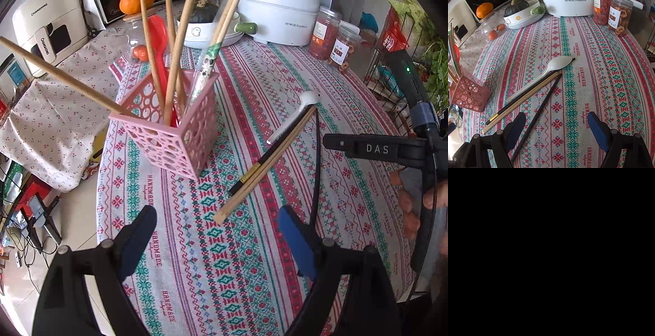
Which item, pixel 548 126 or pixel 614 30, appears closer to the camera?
pixel 548 126

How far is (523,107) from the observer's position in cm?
16.1

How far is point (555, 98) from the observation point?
6.07 inches

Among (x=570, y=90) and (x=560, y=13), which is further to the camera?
(x=560, y=13)

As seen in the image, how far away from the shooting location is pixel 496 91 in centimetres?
19.7

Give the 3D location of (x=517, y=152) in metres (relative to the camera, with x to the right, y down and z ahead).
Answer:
(-0.065, 0.122, 0.125)

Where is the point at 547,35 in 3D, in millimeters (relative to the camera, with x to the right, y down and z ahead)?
(-13, -135, 234)

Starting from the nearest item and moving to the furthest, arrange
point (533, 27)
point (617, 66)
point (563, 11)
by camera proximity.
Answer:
point (617, 66) < point (563, 11) < point (533, 27)

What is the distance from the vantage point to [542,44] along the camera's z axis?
0.221 metres

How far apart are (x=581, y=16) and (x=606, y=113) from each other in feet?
1.007

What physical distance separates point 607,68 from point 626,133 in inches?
4.94

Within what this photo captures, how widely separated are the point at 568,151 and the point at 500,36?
1.464 feet

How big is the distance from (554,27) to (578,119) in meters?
0.253

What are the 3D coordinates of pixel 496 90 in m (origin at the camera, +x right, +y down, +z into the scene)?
(-0.133, 0.015, 0.197)

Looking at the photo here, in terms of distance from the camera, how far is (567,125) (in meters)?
0.131

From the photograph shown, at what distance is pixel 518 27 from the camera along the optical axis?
281mm

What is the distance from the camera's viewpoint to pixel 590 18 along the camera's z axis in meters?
0.235

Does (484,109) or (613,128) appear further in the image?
(484,109)

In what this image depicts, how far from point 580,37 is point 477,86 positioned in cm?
26.6

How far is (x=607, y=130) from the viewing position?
66 mm

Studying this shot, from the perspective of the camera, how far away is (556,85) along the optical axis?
165mm

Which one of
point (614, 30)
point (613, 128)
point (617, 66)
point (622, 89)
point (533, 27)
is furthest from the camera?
point (533, 27)

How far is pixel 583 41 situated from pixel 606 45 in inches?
2.30
